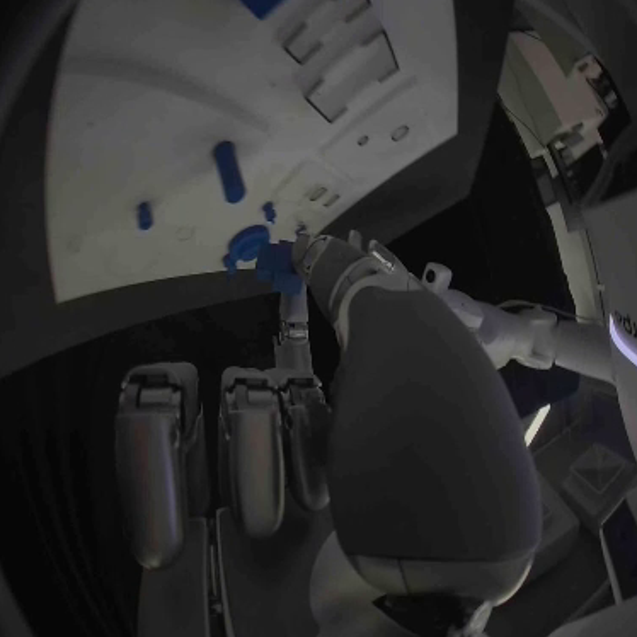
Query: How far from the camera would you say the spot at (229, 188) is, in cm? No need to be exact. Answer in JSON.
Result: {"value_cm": 14}
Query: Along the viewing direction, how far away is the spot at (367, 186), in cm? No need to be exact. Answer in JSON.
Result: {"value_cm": 33}
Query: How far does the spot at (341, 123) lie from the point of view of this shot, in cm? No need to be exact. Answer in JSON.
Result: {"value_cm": 19}
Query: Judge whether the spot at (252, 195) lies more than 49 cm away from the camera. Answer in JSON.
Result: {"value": false}
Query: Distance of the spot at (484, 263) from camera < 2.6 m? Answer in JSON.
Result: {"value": true}
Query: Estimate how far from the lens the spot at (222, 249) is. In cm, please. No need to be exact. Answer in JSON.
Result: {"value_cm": 31}
